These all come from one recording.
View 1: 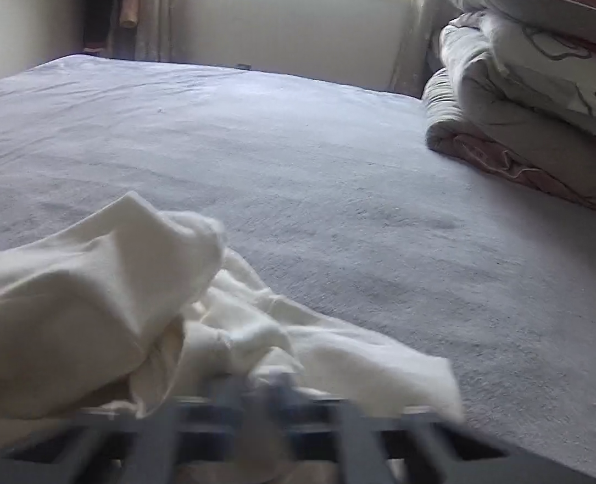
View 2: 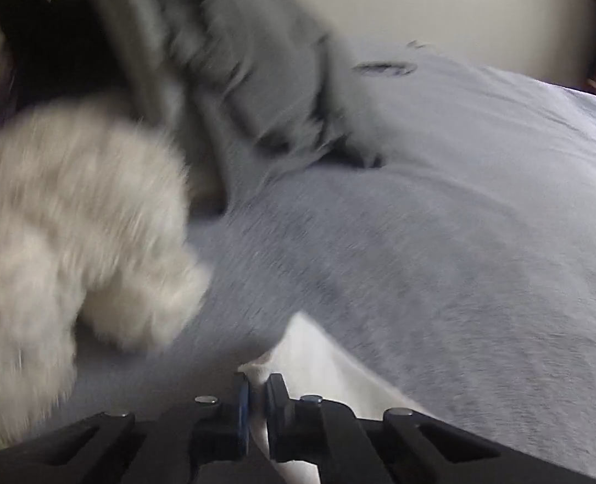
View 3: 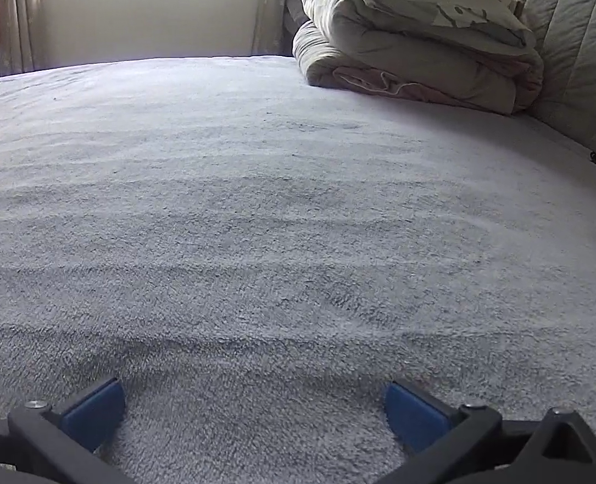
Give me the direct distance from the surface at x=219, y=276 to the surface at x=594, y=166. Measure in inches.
Approximately 25.9 in.
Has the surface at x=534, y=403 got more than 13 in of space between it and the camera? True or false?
False
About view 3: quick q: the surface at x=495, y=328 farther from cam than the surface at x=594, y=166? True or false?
False
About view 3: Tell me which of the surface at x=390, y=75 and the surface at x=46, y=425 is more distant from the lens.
The surface at x=390, y=75 sits farther back.
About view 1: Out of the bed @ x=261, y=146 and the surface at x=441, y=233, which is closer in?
The surface at x=441, y=233, by the look of it.
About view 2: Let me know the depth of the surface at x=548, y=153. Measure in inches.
Maybe 22.3 in.
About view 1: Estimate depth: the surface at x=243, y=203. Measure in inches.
Roughly 16.4 in.
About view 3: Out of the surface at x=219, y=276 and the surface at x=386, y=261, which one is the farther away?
It would be the surface at x=386, y=261.
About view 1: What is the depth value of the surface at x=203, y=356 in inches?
It's roughly 4.9 in from the lens.
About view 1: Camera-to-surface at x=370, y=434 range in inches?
3.0 in, roughly.
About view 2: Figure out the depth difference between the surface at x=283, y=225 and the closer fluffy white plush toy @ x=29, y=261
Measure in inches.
Approximately 7.3 in.
